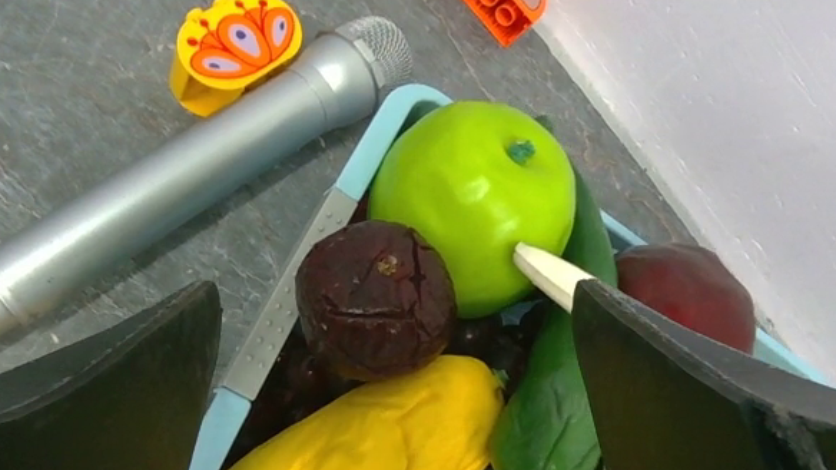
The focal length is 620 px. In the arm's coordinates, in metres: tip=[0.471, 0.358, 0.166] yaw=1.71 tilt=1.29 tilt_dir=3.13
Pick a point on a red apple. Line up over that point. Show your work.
Red apple: pixel (676, 277)
Spot straight below the gripper: (348, 314)
Offset right in the picture ≈ 0.132 m
Offset up in the picture ≈ 0.026 m
Picture right, in the arm's axes = (cos(yaw), sin(yaw)) = (cos(1.71), sin(1.71)) = (-0.139, 0.990)
Picture up, in the arm's axes = (-sin(yaw), cos(yaw)) = (-0.990, -0.139)
Move = offset right * picture right + offset up * picture up = 0.132 * (-0.139, 0.990) + 0.026 * (-0.990, -0.139) = (-0.044, 0.127) m
Target = tip + move = (0.471, 0.358) + (-0.044, 0.127) = (0.427, 0.485) m
Distance to move = sqrt((-0.044)^2 + 0.127^2) = 0.134 m
Already lined up (within 0.02 m)? 0.134 >= 0.02, so no
